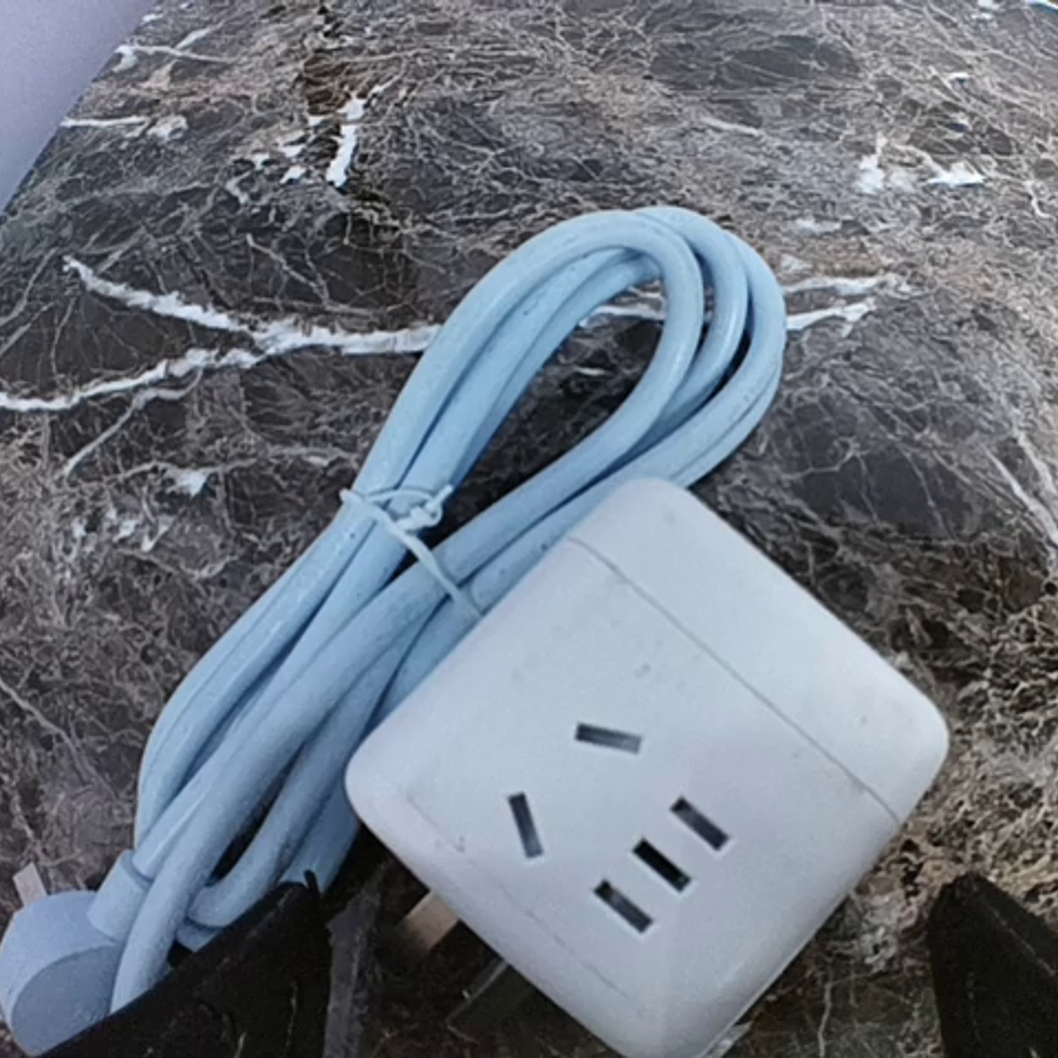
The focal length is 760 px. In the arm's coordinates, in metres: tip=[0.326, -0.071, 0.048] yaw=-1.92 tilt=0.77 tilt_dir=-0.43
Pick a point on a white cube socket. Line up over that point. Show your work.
White cube socket: pixel (664, 772)
Spot straight below the gripper: (641, 933)
Error right in the image: about 0.002 m
Error up in the image: about 0.022 m
Image right, in the arm's axes = (cos(yaw), sin(yaw)) = (cos(-1.92), sin(-1.92)) = (-0.342, -0.940)
Image up, in the arm's axes = (-sin(yaw), cos(yaw)) = (0.940, -0.342)
Move = error right * image right + error up * image up = 0.002 * (-0.342, -0.940) + 0.022 * (0.940, -0.342) = (0.020, -0.009) m
Goal = tip + move = (0.326, -0.071) + (0.020, -0.009) = (0.346, -0.080) m
Length of the move = sqrt(0.020^2 + (-0.009)^2) = 0.022 m
Lined up already (within 0.02 m)? 0.022 >= 0.02, so no
